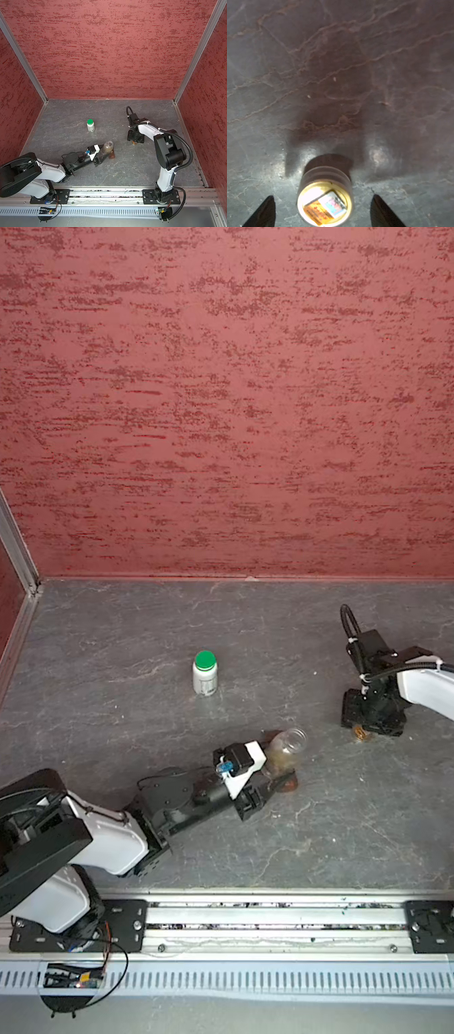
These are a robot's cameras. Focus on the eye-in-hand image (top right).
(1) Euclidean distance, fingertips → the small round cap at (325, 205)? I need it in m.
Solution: Approximately 0.006 m
